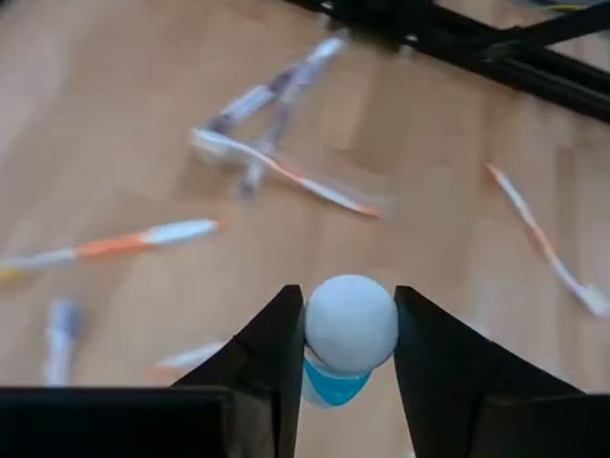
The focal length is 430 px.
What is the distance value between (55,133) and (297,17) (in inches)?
12.14

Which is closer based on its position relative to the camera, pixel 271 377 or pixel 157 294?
pixel 271 377

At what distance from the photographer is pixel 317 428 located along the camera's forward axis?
1.039 ft

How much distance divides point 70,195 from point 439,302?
0.335m

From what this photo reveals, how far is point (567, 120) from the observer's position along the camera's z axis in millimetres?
539

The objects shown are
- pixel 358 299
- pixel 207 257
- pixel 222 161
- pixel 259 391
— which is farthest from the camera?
pixel 222 161

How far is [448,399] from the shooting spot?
0.068 meters

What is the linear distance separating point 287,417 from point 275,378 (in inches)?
0.55

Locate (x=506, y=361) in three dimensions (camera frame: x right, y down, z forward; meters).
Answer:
(0.032, 0.021, 0.067)

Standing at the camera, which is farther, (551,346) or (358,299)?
(551,346)

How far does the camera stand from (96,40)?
440mm

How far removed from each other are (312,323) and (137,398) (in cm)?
6.0

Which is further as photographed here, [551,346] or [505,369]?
[551,346]

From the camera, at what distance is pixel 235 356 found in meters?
0.068

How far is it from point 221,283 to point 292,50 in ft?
0.958

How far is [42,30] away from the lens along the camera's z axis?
1.414ft

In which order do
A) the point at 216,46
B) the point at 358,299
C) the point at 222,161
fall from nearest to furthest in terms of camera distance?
the point at 358,299 → the point at 222,161 → the point at 216,46

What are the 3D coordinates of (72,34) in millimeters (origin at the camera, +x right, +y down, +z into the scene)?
(-239, -200, 436)

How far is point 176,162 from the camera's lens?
1.290 ft

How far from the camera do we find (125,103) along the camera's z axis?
0.412 meters

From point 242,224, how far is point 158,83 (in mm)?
178

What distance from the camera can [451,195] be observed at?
0.443m

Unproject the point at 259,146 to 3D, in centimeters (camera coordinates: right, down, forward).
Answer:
(-4.4, -7.9, 41.1)
